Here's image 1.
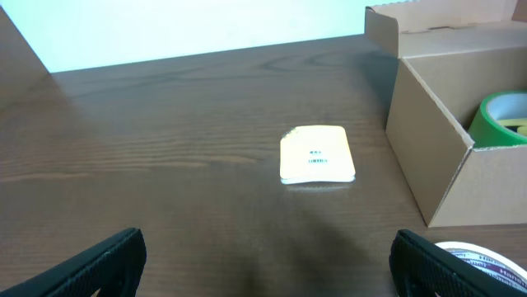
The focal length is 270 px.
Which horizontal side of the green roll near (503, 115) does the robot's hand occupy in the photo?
left

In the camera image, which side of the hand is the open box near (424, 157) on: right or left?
right

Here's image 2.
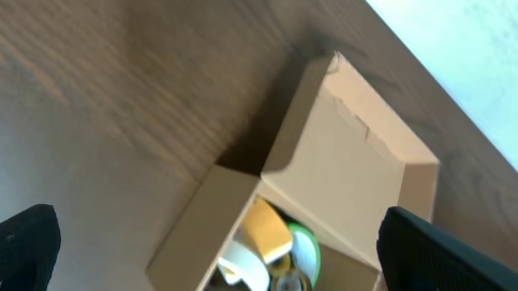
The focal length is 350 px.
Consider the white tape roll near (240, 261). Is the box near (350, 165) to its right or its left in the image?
right

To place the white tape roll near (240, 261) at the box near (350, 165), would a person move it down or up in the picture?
up

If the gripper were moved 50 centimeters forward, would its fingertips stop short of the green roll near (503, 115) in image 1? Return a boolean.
false

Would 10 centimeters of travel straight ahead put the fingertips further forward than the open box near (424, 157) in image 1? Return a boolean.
false

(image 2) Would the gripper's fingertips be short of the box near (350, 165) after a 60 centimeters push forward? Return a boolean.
false

